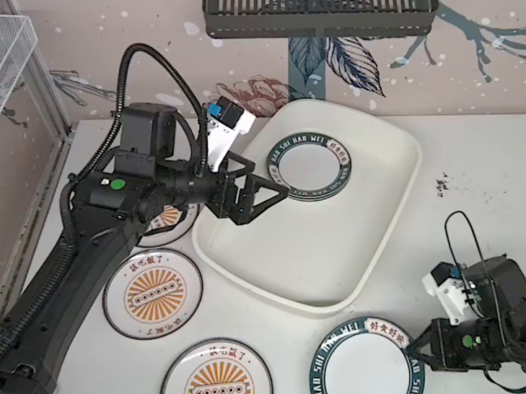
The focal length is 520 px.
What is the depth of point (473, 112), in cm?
125.5
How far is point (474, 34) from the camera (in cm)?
110.5
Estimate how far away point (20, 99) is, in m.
1.137
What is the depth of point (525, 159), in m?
1.169
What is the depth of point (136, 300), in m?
0.948
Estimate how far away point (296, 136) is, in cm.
116.5
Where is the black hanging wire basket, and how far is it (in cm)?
(270, 3), 106.9 cm
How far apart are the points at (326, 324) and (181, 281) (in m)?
0.278
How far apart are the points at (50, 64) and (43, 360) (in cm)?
86.8
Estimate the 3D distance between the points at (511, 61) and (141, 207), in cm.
92.4
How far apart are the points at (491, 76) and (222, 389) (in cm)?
87.0
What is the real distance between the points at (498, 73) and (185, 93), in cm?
80.1
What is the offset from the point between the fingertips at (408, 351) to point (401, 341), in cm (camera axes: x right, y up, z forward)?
-0.8, 1.1, 1.2
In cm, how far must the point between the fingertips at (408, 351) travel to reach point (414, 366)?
2.4
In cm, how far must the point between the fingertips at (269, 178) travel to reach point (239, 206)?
10.0
